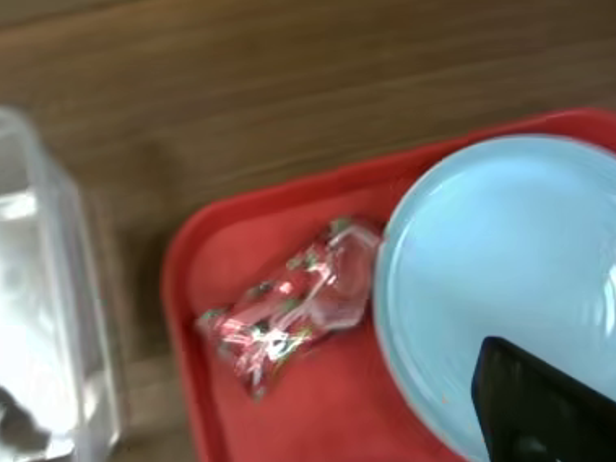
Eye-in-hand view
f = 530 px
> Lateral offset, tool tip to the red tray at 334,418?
The lateral move that lines the hand up with the red tray at 334,418 is 2.2 in right.
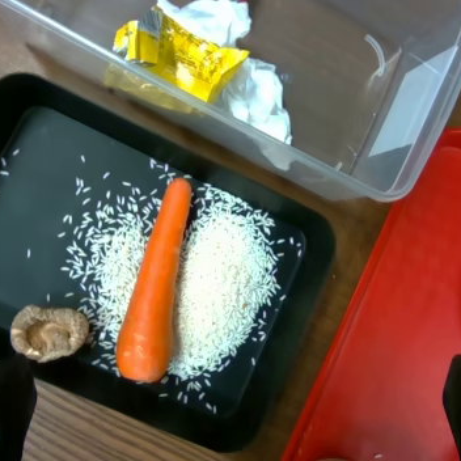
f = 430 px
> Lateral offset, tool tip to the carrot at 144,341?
The lateral move that lines the hand up with the carrot at 144,341 is 2.6 in left.
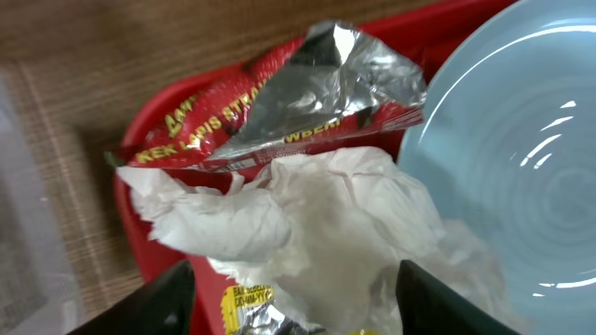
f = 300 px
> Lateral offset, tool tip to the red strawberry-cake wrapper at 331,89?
The lateral move that lines the hand up with the red strawberry-cake wrapper at 331,89 is 0.4 in right.
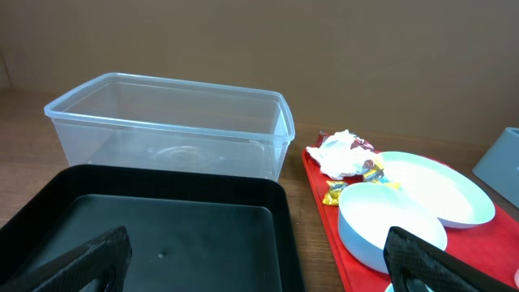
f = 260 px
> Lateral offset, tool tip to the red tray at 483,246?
The lateral move that lines the hand up with the red tray at 483,246 is 11.8 in right.
